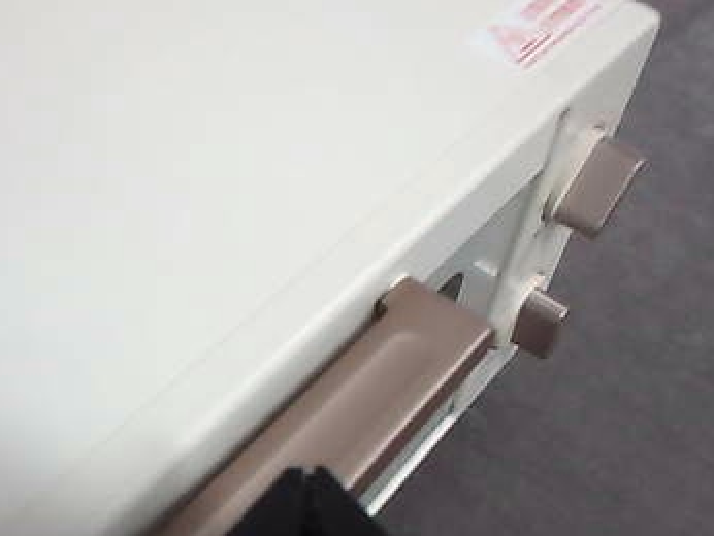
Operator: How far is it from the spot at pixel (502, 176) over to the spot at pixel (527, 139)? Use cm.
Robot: 1.2
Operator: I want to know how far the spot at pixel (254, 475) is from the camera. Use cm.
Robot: 19.3
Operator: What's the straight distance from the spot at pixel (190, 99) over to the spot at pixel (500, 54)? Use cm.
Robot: 9.6
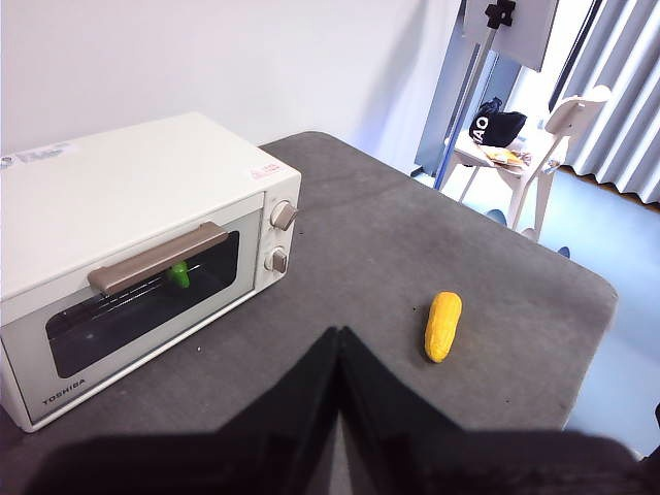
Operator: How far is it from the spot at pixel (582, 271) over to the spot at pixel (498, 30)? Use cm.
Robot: 73.3
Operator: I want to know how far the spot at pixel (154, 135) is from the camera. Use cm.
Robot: 59.2
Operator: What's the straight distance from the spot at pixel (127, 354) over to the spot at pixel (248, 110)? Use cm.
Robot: 63.9
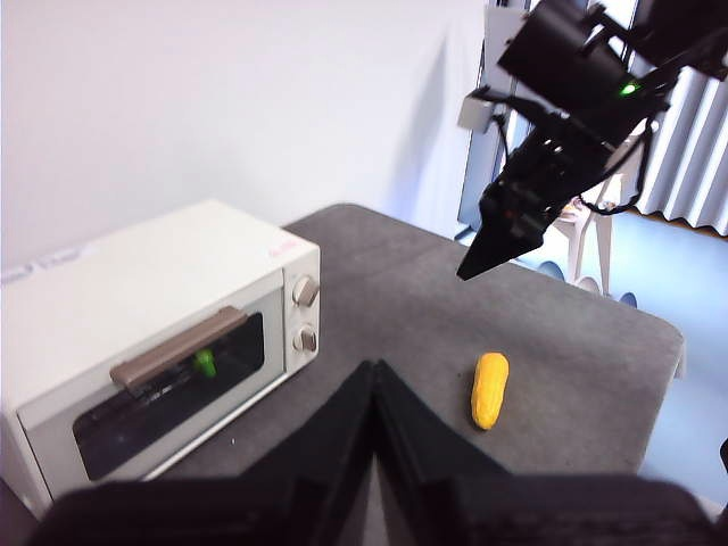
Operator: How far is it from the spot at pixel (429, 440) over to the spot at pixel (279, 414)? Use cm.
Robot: 62.8
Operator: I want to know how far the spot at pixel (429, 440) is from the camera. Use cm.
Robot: 8.8
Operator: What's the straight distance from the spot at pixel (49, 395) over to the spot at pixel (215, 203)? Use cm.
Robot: 36.6
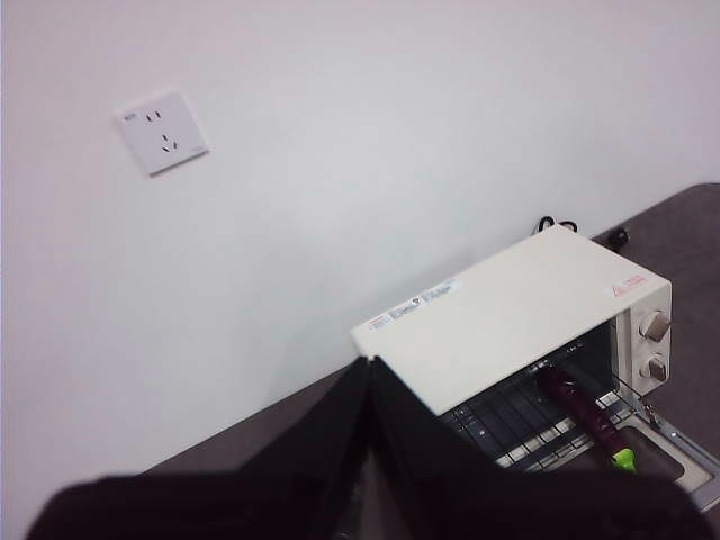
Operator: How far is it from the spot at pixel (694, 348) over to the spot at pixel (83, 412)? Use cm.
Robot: 94.6
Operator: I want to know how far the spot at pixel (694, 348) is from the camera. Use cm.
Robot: 78.2
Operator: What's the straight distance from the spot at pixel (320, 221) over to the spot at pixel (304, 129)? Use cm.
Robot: 14.6
